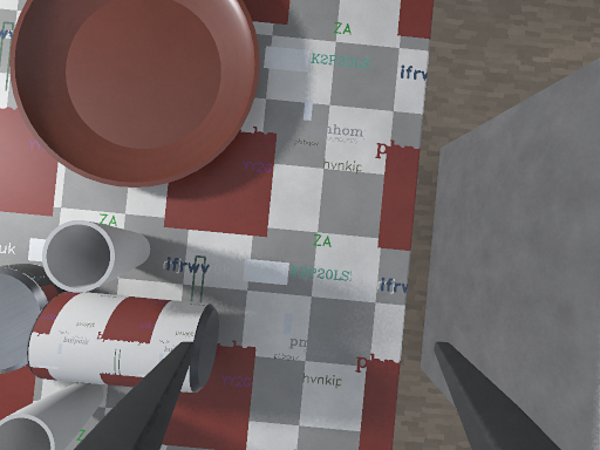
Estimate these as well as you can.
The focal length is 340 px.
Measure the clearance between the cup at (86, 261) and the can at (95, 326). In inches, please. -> about 0.6 inches
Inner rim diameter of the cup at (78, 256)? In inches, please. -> about 1.7 inches
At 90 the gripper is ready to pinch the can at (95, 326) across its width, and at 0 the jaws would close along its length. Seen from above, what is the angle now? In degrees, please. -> about 6°
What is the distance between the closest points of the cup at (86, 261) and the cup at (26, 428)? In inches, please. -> about 3.4 inches
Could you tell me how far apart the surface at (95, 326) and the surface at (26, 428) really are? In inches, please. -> about 4.0 inches
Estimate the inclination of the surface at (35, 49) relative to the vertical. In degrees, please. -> about 64°
